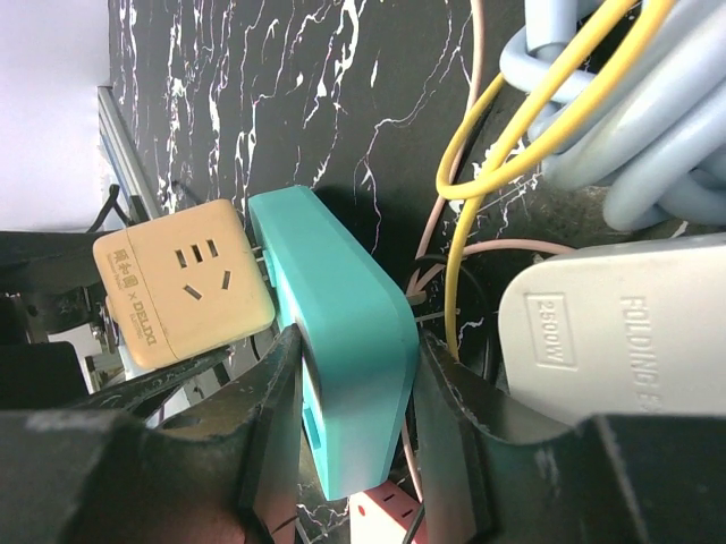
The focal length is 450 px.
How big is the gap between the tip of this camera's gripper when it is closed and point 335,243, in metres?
0.034

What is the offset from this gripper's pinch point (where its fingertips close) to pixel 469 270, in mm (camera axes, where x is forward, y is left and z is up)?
(9, -38, 22)

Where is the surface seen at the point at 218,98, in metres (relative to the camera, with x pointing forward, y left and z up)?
(0.308, 0.104, 0.125)

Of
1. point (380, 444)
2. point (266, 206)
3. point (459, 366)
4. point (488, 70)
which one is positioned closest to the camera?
point (459, 366)

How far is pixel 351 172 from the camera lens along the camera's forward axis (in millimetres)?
204

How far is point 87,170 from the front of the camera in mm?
723

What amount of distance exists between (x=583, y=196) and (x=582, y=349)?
0.060 meters

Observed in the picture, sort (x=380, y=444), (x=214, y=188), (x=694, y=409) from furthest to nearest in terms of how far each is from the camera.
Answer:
1. (x=214, y=188)
2. (x=380, y=444)
3. (x=694, y=409)

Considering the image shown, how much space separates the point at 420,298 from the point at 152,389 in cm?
12.0

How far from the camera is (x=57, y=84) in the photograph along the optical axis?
0.600 m

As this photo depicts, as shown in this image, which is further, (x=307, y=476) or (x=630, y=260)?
(x=307, y=476)

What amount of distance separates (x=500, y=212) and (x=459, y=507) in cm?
10.1

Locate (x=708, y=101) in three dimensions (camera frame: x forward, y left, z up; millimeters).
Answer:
(73, -57, 29)

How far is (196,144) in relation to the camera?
0.357 meters

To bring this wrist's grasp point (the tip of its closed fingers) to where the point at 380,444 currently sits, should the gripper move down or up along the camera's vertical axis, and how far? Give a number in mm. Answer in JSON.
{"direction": "down", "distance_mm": 43}

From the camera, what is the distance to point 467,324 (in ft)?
0.541

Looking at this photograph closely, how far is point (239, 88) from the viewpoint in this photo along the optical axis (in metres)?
0.278

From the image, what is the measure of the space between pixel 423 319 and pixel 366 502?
101mm

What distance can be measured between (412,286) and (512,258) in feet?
0.154

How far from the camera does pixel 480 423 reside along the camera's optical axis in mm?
70

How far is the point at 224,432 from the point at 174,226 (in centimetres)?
13.5

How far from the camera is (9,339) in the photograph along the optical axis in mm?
212

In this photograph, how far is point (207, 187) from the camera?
1.169 ft

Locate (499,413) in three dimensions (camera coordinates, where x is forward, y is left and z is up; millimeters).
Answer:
(76, -23, -23)

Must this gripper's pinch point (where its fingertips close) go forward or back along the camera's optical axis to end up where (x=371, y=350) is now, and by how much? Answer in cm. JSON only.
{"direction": "back", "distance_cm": 2.7}

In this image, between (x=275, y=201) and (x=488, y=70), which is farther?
(x=275, y=201)

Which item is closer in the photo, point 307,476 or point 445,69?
point 445,69
